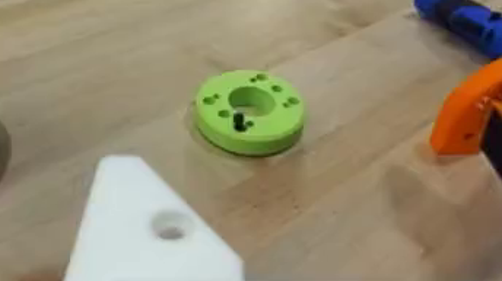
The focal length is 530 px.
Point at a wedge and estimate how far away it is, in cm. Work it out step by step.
Position in the image: (467, 108)
Edges: (443, 155), (501, 59)
Span in the image = √((501 - 443)² + (155 - 59)²) = 112 px
Actual span ≈ 8.8 cm
Distance = focal length · actual span / span in the image = 530 · 8.8 / 112 = 41.6 cm
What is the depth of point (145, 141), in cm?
40.5
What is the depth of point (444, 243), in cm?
36.0
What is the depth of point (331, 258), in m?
0.340
